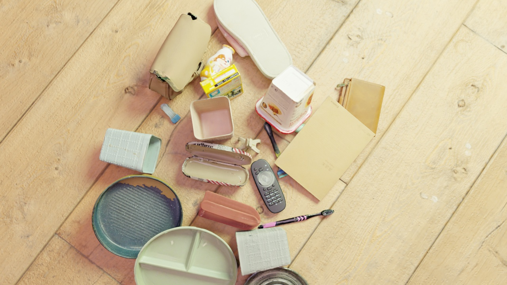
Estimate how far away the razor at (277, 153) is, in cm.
89.4
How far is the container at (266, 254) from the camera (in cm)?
83.8
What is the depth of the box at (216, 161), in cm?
86.0
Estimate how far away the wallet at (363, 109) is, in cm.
89.8
